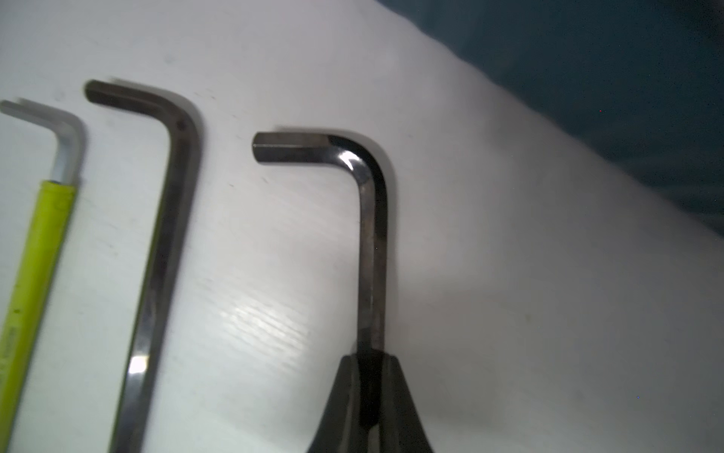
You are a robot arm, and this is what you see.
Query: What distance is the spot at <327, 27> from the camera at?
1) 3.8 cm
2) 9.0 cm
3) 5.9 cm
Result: 2
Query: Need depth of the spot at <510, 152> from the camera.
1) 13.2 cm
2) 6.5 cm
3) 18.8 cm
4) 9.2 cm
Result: 4
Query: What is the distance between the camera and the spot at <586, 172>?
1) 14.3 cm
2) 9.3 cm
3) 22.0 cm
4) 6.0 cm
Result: 2
